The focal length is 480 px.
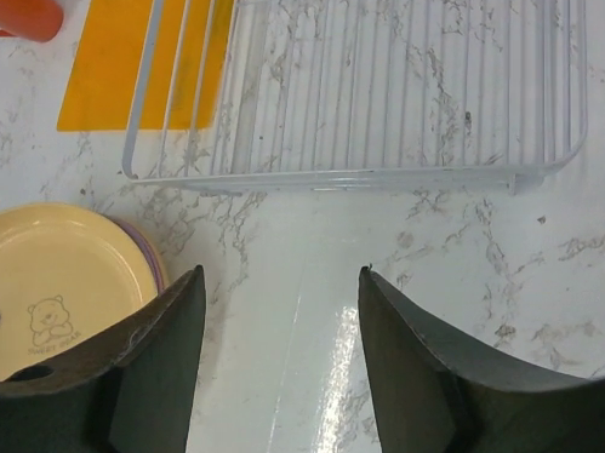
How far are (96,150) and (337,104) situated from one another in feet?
0.979

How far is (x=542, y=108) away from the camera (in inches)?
13.90

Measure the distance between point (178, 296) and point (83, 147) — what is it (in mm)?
506

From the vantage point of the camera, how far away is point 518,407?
48 millimetres

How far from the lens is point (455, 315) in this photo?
1.143ft

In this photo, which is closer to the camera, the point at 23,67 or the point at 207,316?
the point at 207,316

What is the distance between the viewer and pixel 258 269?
0.423m

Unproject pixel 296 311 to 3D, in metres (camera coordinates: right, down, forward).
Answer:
(-0.005, 0.071, 0.400)

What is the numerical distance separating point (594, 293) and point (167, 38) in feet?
1.576

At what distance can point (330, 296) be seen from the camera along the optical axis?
1.281ft

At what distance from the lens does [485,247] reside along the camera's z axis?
35.0 centimetres

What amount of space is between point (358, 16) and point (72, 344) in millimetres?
383

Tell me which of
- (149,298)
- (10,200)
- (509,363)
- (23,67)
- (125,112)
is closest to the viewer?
(509,363)

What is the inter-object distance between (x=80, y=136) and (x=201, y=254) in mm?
245

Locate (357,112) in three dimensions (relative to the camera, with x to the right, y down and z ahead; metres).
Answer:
(0.048, -0.100, 0.415)

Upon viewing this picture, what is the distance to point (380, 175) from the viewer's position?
15.31 inches

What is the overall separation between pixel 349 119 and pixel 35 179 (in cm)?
41.1

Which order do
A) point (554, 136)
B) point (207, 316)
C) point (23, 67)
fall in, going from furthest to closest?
point (23, 67), point (207, 316), point (554, 136)

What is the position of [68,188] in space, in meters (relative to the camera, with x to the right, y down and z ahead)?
(-0.277, -0.045, 0.550)

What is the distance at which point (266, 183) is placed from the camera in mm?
427

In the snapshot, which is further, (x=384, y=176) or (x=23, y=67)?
(x=23, y=67)

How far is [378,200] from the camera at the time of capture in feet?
1.281
